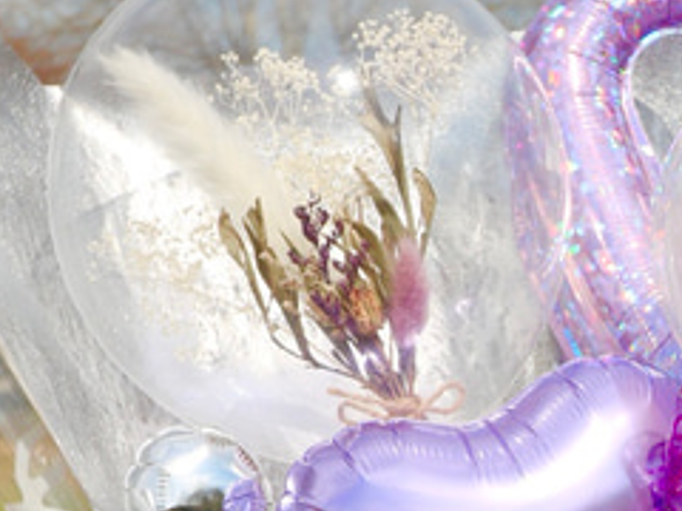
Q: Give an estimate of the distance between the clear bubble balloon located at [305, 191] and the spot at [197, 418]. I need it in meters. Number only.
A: 0.12
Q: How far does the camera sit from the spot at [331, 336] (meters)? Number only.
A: 1.29
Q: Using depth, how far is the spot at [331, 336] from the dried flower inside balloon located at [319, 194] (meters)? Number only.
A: 0.07
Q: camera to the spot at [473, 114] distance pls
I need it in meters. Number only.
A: 1.30
